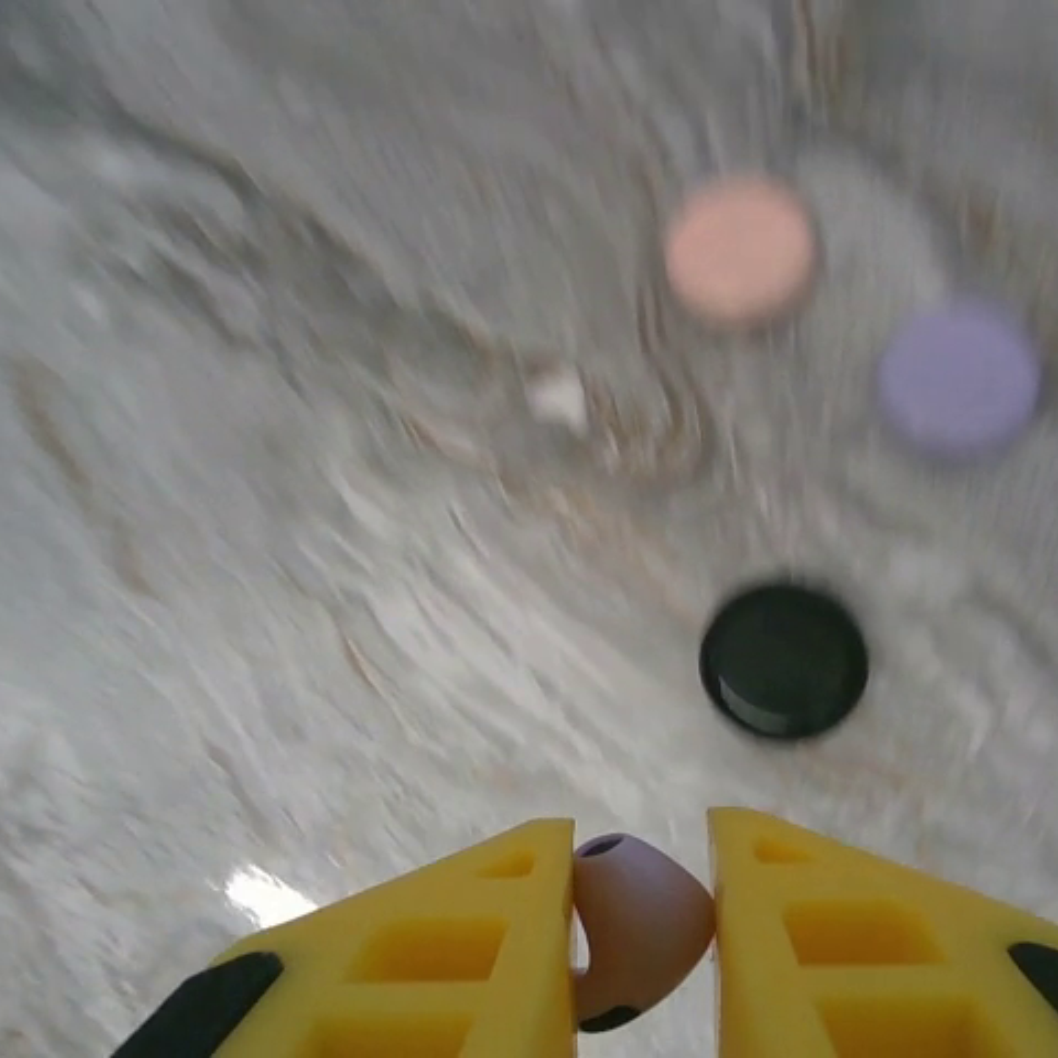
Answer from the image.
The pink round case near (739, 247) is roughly 1.9 inches across.
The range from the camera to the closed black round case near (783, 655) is 9.8 inches.
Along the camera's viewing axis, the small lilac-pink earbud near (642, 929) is 3.3 inches out.
